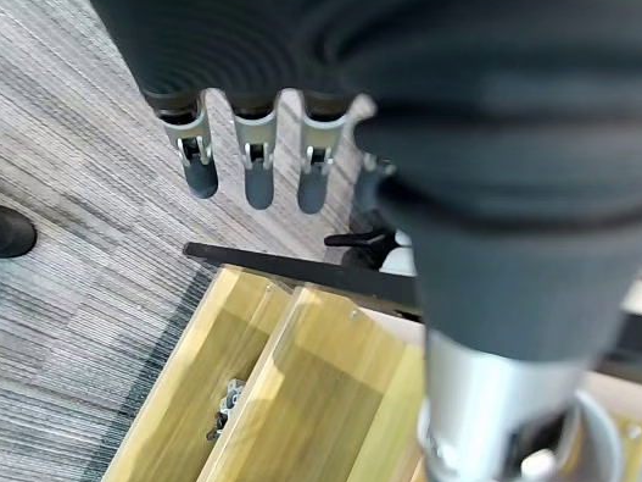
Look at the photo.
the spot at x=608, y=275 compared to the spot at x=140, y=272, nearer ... the spot at x=608, y=275
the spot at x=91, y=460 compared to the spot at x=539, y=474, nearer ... the spot at x=539, y=474
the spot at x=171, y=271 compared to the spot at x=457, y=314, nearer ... the spot at x=457, y=314
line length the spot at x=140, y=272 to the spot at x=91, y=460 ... 28.6 cm
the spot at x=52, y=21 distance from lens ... 48.6 cm
